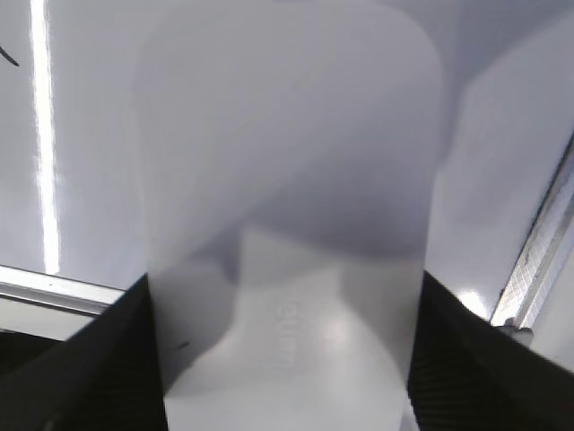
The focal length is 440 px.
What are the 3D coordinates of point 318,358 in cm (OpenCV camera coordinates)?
(0.7, 3.7, 10.1)

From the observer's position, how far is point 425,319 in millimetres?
95

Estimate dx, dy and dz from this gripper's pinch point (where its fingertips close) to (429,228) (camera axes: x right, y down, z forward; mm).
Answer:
(64, -12, 77)

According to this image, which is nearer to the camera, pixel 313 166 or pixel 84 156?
pixel 313 166

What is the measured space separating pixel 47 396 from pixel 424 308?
7.2 centimetres

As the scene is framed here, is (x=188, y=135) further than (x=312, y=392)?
No

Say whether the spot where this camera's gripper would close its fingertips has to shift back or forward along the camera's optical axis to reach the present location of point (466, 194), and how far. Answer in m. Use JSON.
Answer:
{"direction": "forward", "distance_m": 0.069}

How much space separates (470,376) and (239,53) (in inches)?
2.70

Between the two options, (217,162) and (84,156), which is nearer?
(217,162)

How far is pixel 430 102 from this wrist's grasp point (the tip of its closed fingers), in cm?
10.1

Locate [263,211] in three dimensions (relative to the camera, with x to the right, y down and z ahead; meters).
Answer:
(-0.005, 0.002, 0.088)

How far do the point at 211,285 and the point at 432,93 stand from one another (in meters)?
0.124

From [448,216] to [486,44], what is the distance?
2.83 inches

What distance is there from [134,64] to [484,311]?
0.636 ft

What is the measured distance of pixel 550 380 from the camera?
0.068 m

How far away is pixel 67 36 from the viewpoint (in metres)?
0.181

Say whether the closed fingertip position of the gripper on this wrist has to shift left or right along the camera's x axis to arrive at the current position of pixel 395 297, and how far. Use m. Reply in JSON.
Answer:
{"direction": "right", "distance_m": 0.025}

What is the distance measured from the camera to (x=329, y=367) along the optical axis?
0.337 feet

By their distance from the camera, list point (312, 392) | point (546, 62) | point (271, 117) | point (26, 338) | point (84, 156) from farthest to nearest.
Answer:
point (26, 338)
point (84, 156)
point (546, 62)
point (312, 392)
point (271, 117)

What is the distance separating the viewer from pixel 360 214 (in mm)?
90

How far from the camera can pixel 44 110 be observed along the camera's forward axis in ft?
0.635

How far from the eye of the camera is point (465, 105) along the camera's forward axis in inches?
6.88

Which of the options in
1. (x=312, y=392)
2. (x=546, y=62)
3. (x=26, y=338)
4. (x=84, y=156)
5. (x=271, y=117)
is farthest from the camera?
(x=26, y=338)

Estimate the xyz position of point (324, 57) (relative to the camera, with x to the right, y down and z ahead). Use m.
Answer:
(0.006, -0.026, 0.080)

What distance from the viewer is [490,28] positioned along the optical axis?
16.2 cm

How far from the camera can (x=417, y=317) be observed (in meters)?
0.100
